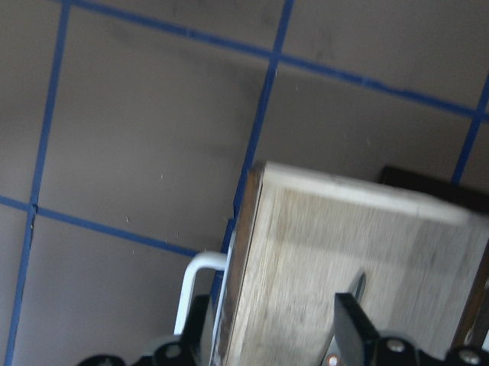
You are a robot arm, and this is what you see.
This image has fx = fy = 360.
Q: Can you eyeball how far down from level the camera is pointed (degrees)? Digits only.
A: 81
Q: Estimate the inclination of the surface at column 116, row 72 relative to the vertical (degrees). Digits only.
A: 90
